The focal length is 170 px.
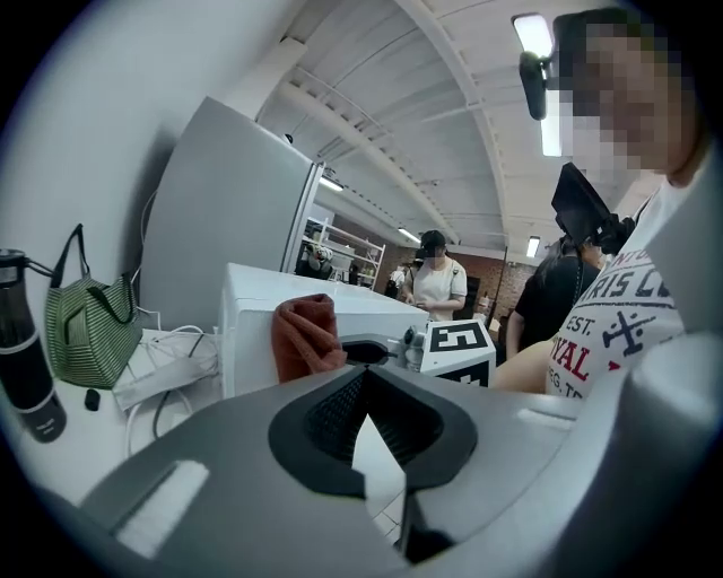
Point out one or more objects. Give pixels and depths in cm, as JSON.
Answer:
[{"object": "microwave", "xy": [250, 344], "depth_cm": 15.1}, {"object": "cloth", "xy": [304, 335], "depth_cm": 15.1}]

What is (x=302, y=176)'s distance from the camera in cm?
63.2

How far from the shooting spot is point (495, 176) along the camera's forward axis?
163.1cm

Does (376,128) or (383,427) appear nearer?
(383,427)

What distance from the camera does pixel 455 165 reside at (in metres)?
1.96

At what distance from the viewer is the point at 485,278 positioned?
3589 mm

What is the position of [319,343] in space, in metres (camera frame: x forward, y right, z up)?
(0.151, -0.040, -0.054)

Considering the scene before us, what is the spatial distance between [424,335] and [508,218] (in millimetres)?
3790

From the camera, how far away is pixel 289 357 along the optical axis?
151mm

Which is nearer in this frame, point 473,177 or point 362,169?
point 473,177

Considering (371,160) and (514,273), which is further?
(514,273)

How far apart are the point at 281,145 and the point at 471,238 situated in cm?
456.5

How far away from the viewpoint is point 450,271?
3.966 ft

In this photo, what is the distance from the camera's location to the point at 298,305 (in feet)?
0.56

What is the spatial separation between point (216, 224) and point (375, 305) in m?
0.56

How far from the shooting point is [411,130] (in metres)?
1.61

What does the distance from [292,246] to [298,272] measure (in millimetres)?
1533

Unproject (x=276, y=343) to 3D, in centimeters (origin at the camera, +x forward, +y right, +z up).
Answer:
(15.4, -8.5, -5.8)
